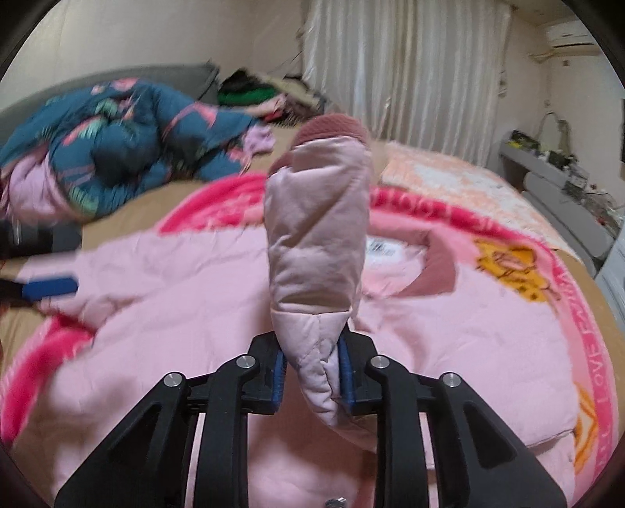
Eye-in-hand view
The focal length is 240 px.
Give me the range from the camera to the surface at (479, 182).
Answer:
Estimated at 33.2 inches.
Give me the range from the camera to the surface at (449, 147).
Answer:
Estimated at 81.1 inches.
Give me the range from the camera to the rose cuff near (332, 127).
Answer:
Estimated at 3.1 inches.
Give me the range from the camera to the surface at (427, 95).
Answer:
Estimated at 70.8 inches.
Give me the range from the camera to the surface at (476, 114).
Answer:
Estimated at 67.5 inches.
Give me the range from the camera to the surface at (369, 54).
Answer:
Estimated at 67.7 inches.
